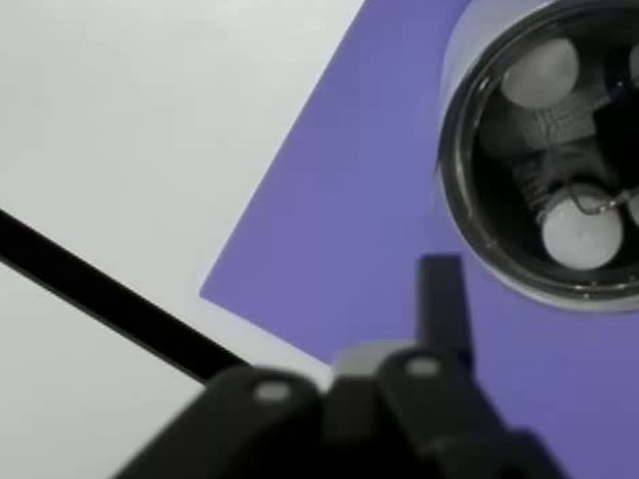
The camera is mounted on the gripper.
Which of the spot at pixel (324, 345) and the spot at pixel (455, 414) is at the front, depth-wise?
The spot at pixel (455, 414).
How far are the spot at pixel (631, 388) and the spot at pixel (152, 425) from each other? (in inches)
7.5 inches.
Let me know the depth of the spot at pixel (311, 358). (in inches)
15.5 inches.
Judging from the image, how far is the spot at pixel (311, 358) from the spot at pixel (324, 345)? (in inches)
0.3 inches.
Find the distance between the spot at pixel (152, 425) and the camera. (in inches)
16.3 inches.
